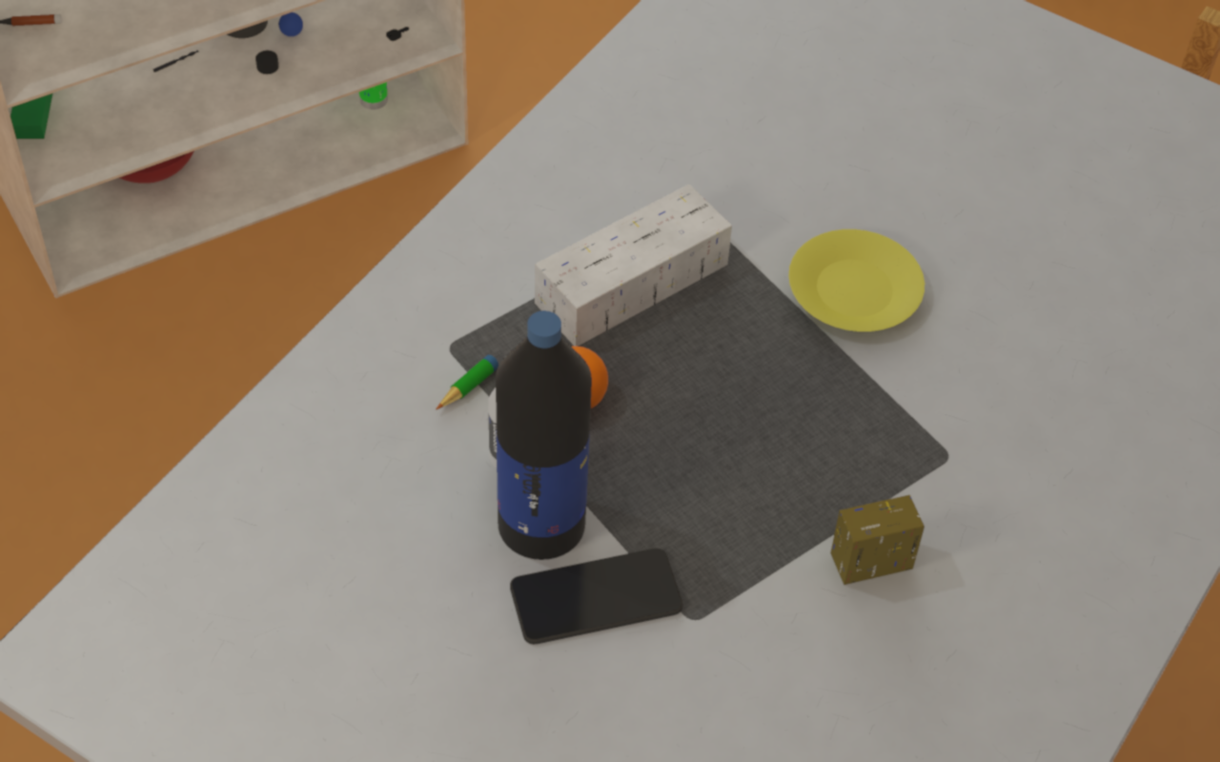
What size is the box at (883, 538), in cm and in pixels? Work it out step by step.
Actual size ≈ 9.4 cm
Edges: (831, 550), (923, 529)
Apparent size = √((923 - 831)² + (550 - 529)²) = 94 px
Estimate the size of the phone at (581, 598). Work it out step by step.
Actual size ≈ 15.8 cm
Edges: (516, 612), (674, 579)
Apparent size = √((674 - 516)² + (612 - 579)²) = 161 px
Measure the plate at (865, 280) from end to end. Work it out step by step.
Actual size ≈ 14.8 cm
Edges: (789, 280), (924, 280)
Apparent size = 924 - 789 = 135 px
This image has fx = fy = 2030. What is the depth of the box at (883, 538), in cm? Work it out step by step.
Depth = focal length × actual size / apparent size = 2030 × 9.4 / 94 = 203.0 cm
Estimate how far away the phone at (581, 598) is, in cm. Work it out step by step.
Depth = focal length × actual size / apparent size = 2030 × 15.8 / 161 = 199.2 cm
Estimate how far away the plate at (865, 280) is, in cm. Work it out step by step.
Depth = focal length × actual size / apparent size = 2030 × 14.8 / 135 = 222.5 cm
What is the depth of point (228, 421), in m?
2.10
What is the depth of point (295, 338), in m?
3.18
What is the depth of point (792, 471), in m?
2.09
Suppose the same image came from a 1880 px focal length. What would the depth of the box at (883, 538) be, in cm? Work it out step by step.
Depth = focal length × actual size / apparent size = 1880 × 9.4 / 94 = 188.0 cm
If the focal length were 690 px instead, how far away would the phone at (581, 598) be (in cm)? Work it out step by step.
Depth = focal length × actual size / apparent size = 690 × 15.8 / 161 = 67.7 cm
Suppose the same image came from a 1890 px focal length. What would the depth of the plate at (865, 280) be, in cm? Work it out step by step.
Depth = focal length × actual size / apparent size = 1890 × 14.8 / 135 = 207.2 cm
